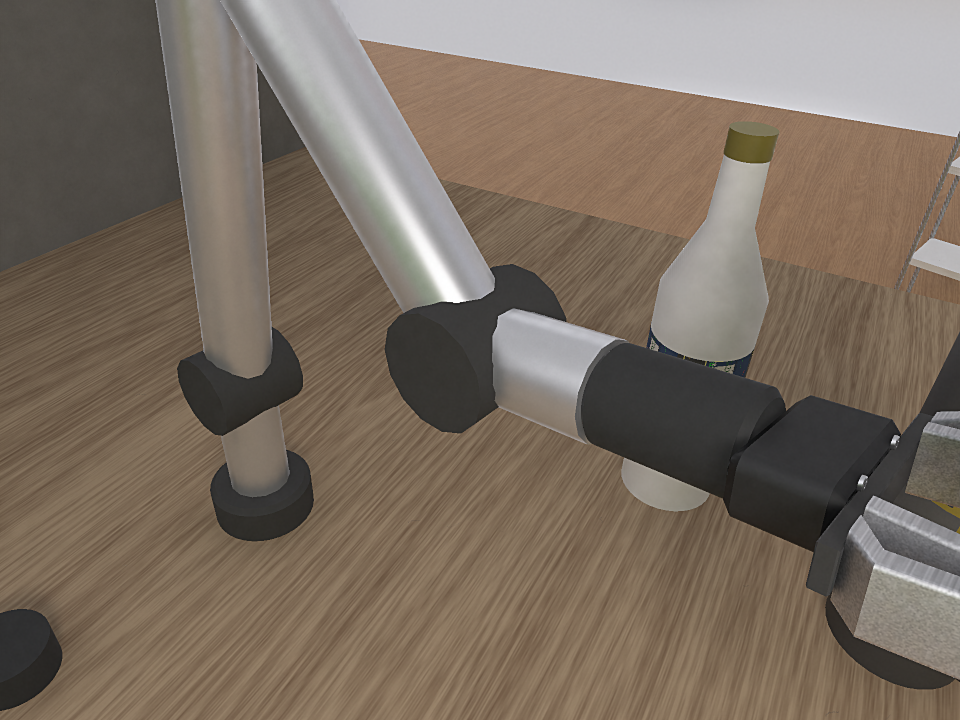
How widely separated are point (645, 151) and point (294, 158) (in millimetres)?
2540

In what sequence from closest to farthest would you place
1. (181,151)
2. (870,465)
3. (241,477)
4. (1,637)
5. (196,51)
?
(870,465), (196,51), (181,151), (1,637), (241,477)

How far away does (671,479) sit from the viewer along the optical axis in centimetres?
56.9

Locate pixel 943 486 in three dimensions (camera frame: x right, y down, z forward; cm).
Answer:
(15.3, 4.2, 23.6)

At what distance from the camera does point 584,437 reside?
0.919ft

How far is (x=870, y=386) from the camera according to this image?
741 millimetres

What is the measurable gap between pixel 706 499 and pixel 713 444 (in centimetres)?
39.2

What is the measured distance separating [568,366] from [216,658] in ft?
1.12

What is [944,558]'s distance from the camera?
179 mm

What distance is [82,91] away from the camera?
895 mm

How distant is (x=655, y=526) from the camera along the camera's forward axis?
1.881ft

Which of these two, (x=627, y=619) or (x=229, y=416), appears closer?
(x=229, y=416)

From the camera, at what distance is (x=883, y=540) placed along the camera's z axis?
0.19 m

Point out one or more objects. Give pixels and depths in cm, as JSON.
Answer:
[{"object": "bottle", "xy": [713, 292], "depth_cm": 47.9}]

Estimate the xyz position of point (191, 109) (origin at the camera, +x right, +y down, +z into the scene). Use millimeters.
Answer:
(-144, -125, 357)

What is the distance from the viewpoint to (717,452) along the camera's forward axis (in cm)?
23.4

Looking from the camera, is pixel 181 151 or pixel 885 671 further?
pixel 885 671

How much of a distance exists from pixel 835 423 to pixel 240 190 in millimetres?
313
